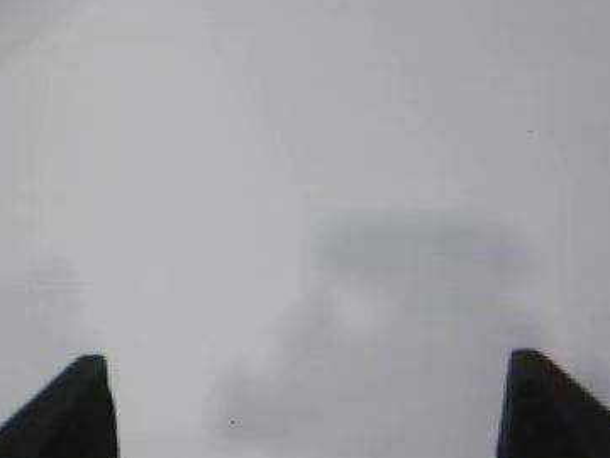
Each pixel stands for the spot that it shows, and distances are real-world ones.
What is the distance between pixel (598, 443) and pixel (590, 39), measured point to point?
That's roughly 48.6 cm.
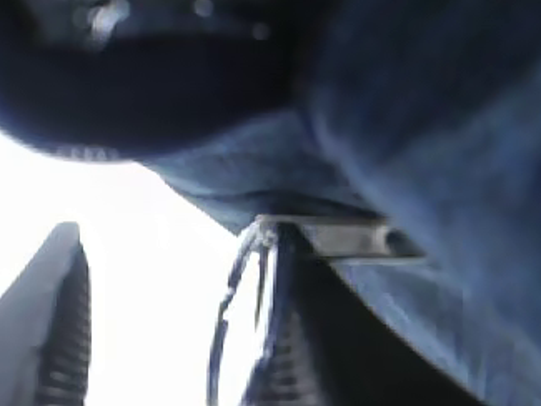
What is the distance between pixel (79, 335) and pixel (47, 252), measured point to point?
That's roughly 1.2 cm.
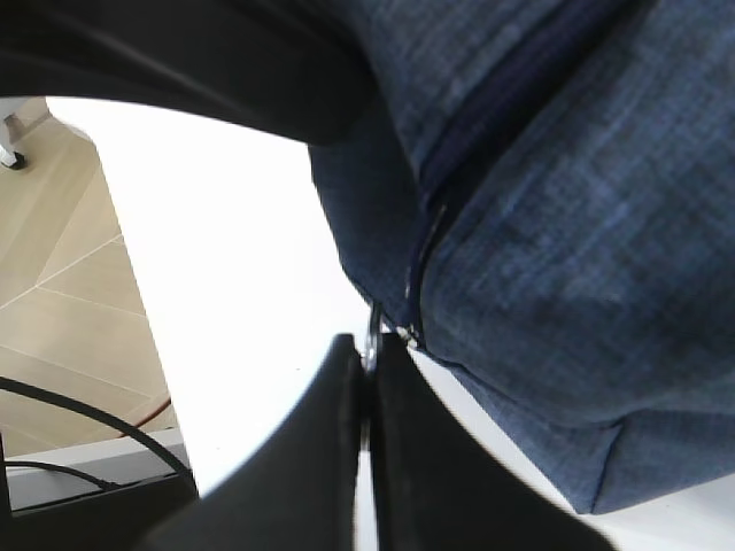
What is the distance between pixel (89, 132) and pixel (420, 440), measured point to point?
That's roughly 36.1 cm.
